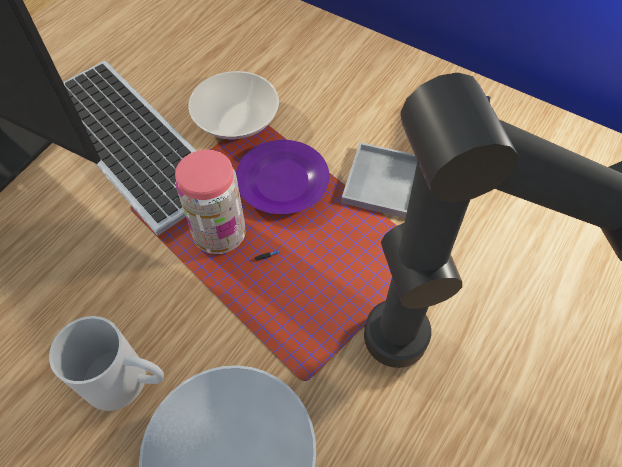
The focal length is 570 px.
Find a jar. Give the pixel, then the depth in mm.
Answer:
(211,201), 687 mm

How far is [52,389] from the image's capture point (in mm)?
694

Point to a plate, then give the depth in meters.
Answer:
(282,176), 0.862 meters

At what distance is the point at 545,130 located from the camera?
0.920m

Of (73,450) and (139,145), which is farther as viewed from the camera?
(139,145)

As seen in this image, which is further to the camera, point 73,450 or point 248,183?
point 248,183

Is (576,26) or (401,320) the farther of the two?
(576,26)

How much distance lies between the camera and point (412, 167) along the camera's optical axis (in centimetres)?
87.3

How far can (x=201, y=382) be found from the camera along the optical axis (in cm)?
66.1

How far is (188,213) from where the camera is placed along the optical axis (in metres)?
0.718

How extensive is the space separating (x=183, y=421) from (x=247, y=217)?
301mm

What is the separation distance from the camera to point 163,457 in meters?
0.631

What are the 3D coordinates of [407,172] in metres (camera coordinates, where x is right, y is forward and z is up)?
(0.148, 0.868, 0.094)

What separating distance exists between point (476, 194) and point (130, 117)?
0.666 meters

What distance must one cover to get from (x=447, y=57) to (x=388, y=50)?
122mm

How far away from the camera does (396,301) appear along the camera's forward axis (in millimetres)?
599

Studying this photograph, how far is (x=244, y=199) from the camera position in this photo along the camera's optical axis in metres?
0.824

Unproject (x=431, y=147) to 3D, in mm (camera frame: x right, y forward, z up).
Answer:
(81, 379, 58)

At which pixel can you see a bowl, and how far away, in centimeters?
(233,104), 94.2 centimeters

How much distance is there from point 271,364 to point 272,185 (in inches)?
10.89

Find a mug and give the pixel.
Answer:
[93,356]
